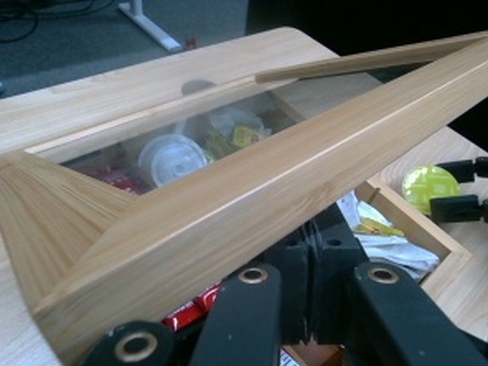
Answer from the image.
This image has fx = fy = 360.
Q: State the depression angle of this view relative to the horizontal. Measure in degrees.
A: 47°.
